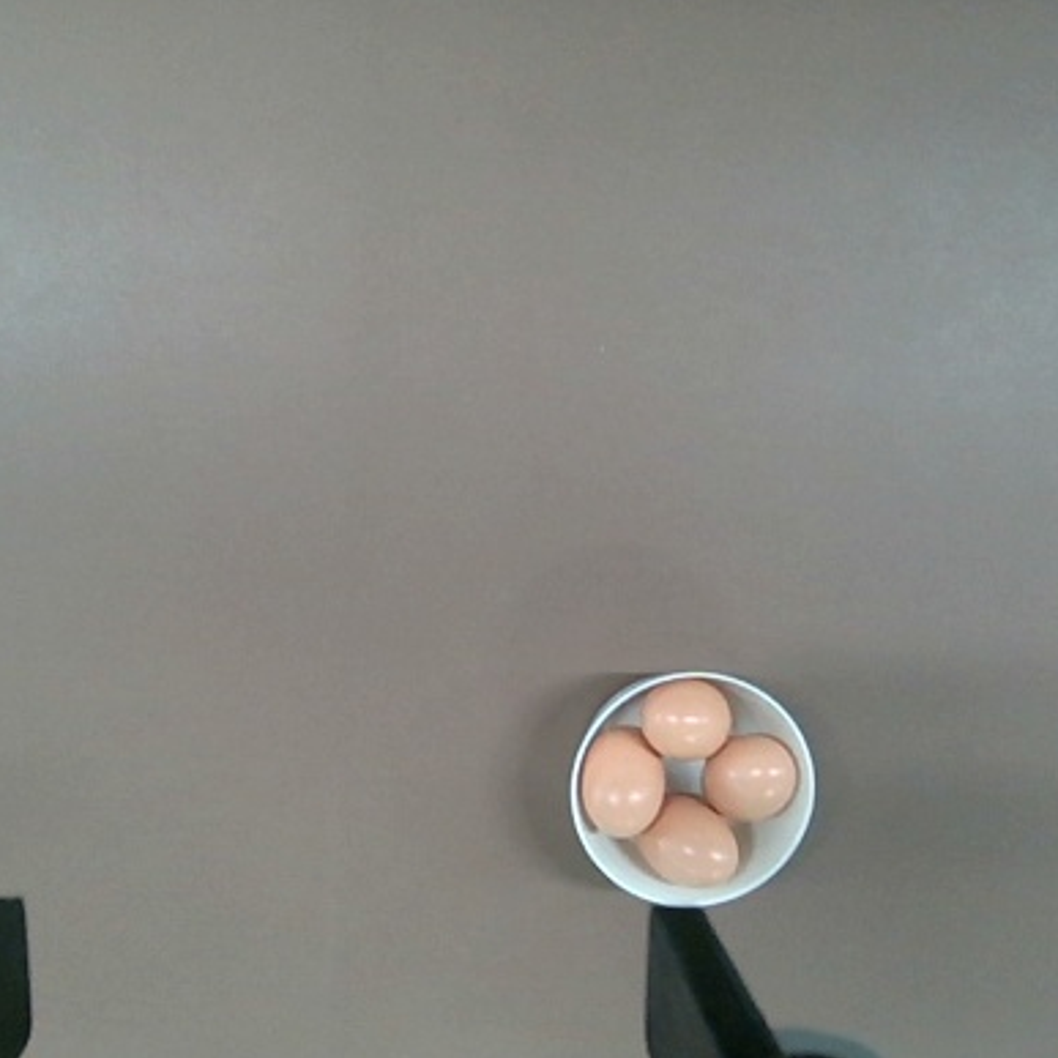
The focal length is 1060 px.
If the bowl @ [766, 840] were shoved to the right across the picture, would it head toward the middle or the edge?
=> the edge
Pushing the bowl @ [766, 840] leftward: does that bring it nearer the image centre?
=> yes
